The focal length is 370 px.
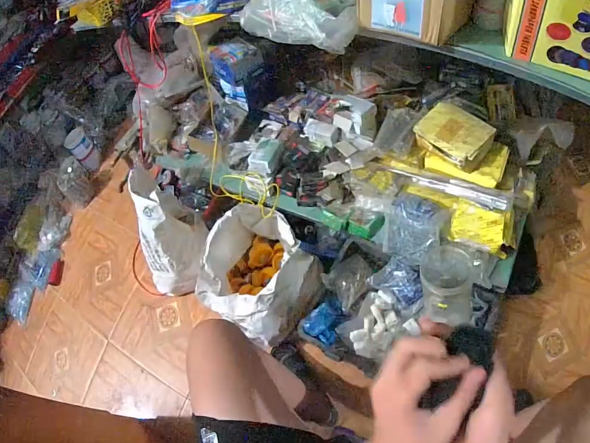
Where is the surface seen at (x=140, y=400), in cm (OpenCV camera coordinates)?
(-53.7, 55.2, 103.3)

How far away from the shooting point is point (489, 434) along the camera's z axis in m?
0.247

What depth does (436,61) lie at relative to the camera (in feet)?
3.487

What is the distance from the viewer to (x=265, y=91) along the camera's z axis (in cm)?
120.8

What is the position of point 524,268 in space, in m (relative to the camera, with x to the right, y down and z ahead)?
(0.711, 0.140, 0.988)

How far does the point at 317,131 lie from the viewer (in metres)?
1.131

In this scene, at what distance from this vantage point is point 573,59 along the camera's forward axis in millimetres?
430

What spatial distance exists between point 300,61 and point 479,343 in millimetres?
1130

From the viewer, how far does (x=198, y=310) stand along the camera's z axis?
1158mm

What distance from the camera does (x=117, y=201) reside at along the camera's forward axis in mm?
1499

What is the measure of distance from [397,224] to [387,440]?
2.182 feet

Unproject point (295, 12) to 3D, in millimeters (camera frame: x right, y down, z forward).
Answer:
(-19, -361, 571)

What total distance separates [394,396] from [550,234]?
1.091 meters

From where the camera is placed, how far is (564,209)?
3.532 ft

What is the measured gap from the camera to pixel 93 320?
1213 millimetres
